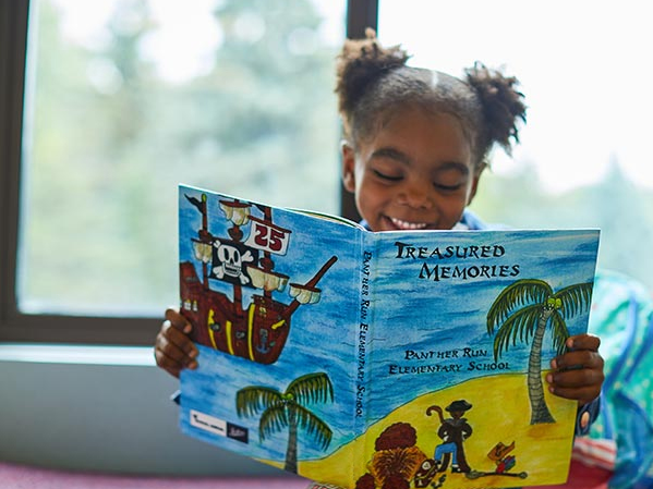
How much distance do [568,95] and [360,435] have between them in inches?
59.4

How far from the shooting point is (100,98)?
5.45 metres

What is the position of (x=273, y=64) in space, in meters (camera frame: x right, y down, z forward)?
(-0.36, -1.24, 5.07)

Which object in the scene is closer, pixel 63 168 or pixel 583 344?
pixel 583 344

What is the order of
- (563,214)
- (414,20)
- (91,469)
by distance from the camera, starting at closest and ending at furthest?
(91,469) < (414,20) < (563,214)

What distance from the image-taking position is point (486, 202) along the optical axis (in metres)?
4.58

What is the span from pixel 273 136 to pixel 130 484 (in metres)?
3.89

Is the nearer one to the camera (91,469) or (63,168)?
(91,469)

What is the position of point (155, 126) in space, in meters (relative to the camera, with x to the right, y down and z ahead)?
(-1.24, -0.86, 5.41)

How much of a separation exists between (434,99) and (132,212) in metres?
4.49

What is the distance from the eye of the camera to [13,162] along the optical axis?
5.49 ft

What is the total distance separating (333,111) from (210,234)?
159 inches

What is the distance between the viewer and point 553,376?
93 cm

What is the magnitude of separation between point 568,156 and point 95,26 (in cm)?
386

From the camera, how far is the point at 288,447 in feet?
3.15

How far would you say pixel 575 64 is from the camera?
2.11 m

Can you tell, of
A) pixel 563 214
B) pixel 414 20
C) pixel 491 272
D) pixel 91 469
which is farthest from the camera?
pixel 563 214

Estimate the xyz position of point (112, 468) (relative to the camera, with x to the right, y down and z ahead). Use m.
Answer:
(-0.42, 0.44, 1.46)

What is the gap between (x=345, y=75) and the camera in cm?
129

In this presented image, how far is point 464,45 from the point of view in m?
1.84

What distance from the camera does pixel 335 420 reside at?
90 cm

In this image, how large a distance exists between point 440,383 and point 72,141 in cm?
515
